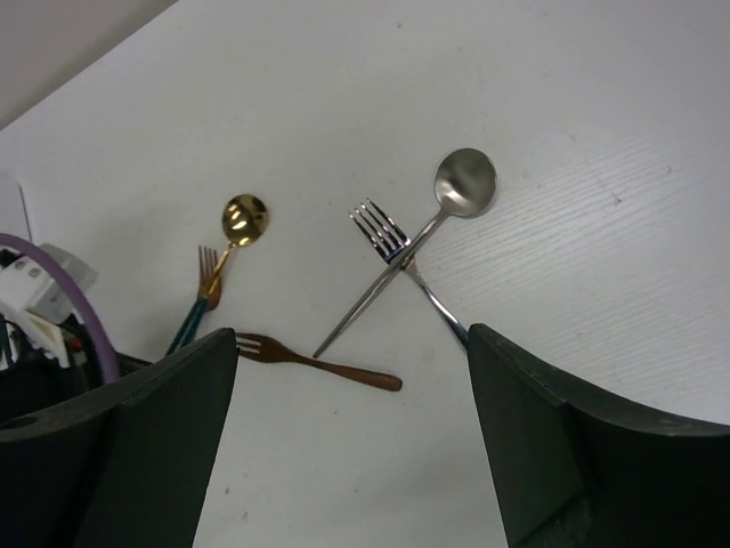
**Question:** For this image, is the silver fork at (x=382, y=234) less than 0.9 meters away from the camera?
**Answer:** yes

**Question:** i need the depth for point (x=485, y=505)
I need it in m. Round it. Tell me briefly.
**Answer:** Roughly 0.33 meters from the viewpoint.

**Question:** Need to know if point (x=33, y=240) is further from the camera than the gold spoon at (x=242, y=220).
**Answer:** yes

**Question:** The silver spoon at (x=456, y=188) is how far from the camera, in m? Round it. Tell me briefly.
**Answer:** 0.34 meters or so.

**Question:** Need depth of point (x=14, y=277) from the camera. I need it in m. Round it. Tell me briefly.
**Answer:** That's 0.27 meters.

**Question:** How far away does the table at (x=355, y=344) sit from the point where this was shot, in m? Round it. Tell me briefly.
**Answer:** It's 0.37 meters away.

